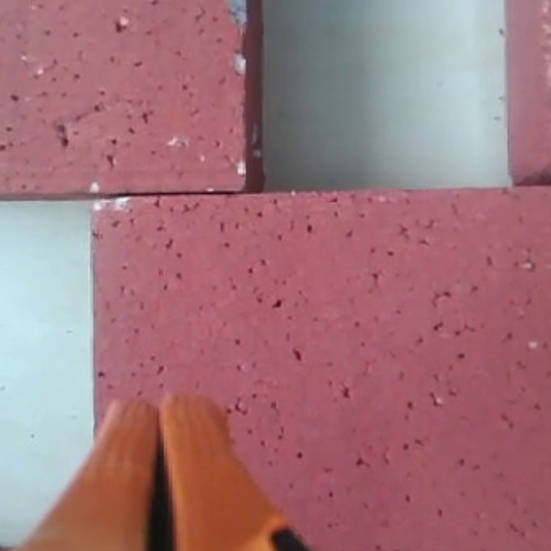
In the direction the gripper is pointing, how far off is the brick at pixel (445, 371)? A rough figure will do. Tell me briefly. The brick at pixel (445, 371): 7 centimetres.
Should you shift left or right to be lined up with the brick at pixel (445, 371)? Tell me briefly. Right, I think.
